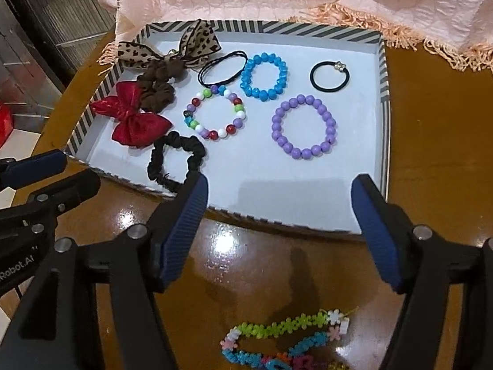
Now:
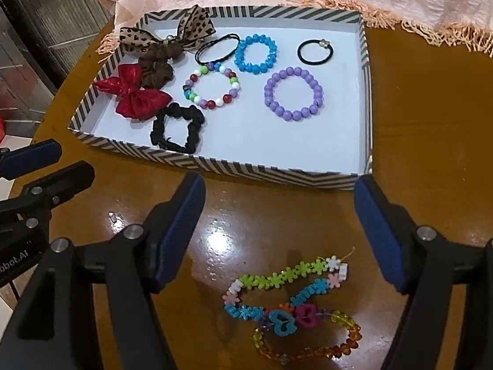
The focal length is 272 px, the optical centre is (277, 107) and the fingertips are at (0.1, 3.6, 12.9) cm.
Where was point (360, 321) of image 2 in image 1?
out of view
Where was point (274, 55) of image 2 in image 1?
[284, 78]
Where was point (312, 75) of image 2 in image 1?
[325, 105]
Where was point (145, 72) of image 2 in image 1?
[144, 93]
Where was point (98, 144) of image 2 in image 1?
[96, 172]
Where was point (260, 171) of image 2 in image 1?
[263, 223]
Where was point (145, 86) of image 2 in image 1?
[145, 109]
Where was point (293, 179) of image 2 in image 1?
[298, 232]
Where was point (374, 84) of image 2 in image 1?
[393, 116]
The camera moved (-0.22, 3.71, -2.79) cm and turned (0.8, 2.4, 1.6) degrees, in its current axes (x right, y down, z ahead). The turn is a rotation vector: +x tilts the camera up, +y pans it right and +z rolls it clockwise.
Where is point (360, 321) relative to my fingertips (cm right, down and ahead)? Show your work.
In image 1: out of view, so can't triangulate
Depth by eye ≈ 15.1 cm
Right of the camera ≈ 6.3 cm
Down from the camera ≈ 16.2 cm
Offset = (right, down, depth) − fingertips = (6.3, 16.2, 15.1) − (0.1, 3.6, 12.9) = (6.2, 12.6, 2.2) cm
If I closed now, would that point be between the fingertips? no
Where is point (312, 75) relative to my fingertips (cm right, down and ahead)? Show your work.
In image 1: (325, 105)
Lens distortion: small
With the camera's turn undone = (325, 105) rotated by (-0.8, -2.4, -1.6) degrees = (313, 108)
Parallax in y = 108 − 75 = 33 px
Pixels from centre = 108 − 107 = 1 px
Depth = (focal length × move down − pixels from centre × move ahead) / parallax = (272 × 3.71 − 1 × (-2.79)) / 33 = (1009.12 − (-2.79)) / 33 = 1011.91 / 33 = 30.7 cm
Right of the camera = (x − centre x) × depth / focal length = (312 − 277) × 30.7 / 272 = 4.0 cm
Down from the camera = (y − centre y) × depth / focal length = (75 − 107) × 30.7 / 272 = -3.6 cm
Offset = (right, down, depth) − fingertips = (4.0, -3.6, 30.7) − (0.1, 3.6, 12.9) = (3.9, -7.2, 17.8) cm
If I closed now, would that point be between the fingertips? no
